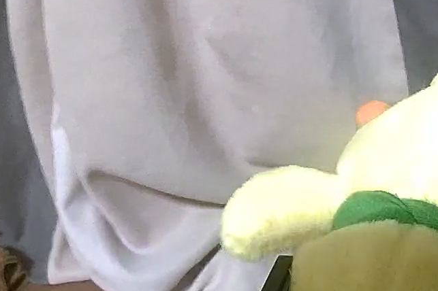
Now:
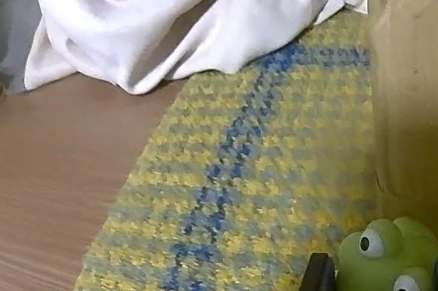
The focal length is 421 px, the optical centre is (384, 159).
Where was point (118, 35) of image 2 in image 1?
[143, 283]
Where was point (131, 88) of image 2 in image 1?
out of view
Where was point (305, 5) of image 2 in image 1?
hidden
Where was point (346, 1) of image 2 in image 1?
hidden
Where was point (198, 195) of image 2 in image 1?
out of view
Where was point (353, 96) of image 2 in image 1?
out of view
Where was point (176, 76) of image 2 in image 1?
out of view
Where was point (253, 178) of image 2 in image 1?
out of view
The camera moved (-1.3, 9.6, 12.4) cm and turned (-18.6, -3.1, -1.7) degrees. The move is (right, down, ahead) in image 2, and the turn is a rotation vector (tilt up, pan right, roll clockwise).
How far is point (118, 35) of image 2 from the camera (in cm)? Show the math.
Same point in image 1: (143, 283)
Lens distortion: too large to triangulate
Estimated depth ≈ 28.5 cm
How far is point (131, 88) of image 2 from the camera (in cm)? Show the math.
Same point in image 1: out of view, so can't triangulate
Estimated depth ≈ 32.7 cm
